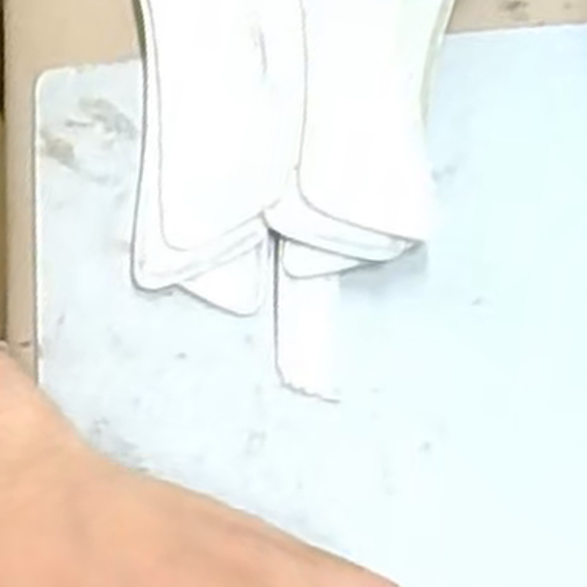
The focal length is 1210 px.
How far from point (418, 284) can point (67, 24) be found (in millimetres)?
148

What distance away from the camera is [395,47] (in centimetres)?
38.3

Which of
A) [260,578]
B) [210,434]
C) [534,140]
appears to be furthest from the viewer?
[534,140]

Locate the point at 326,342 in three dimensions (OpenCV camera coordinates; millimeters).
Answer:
(10, 14, 353)

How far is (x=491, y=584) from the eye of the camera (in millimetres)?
332

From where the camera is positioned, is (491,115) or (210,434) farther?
(491,115)

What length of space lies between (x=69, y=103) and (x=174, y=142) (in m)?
0.039

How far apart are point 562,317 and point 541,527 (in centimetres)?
6.2

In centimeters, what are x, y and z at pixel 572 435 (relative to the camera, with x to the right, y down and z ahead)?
(7.9, 4.0, 34.5)

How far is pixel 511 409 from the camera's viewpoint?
34.7cm

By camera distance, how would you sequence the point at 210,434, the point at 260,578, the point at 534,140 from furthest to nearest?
the point at 534,140, the point at 210,434, the point at 260,578

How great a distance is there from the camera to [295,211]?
36.4 cm

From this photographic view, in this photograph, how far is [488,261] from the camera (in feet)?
1.199

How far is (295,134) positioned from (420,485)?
0.114m

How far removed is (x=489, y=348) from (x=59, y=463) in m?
0.134

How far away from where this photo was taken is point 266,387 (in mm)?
349

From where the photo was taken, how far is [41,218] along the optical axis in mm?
370

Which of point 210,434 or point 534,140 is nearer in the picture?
point 210,434

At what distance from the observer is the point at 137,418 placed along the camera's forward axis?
0.346 m

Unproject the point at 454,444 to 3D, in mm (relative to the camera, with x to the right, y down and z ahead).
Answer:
(45, 43, 345)

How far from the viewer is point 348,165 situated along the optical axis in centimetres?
36.9
